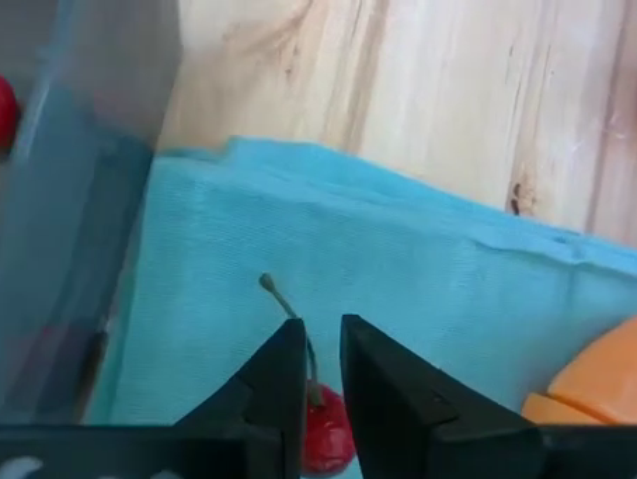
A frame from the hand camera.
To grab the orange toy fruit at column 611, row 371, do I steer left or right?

right

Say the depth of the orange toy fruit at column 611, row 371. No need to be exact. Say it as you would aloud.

four inches

